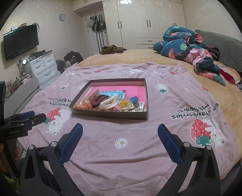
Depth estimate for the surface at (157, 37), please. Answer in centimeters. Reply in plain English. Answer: From where the picture was taken, the surface at (157, 37) is about 205.5 cm away.
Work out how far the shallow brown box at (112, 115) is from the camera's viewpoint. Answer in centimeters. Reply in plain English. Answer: The shallow brown box at (112, 115) sits 31.0 cm from the camera.
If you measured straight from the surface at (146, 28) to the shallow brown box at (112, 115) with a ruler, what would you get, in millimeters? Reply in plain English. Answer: In the real scene, the surface at (146, 28) and the shallow brown box at (112, 115) are separated by 2714 mm, point to point.
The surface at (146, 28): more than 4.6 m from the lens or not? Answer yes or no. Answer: no
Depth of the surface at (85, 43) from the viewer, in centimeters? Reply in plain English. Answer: The surface at (85, 43) sits 282.2 cm from the camera.
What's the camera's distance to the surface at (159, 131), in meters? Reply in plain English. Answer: The camera is separated from the surface at (159, 131) by 0.105 m.
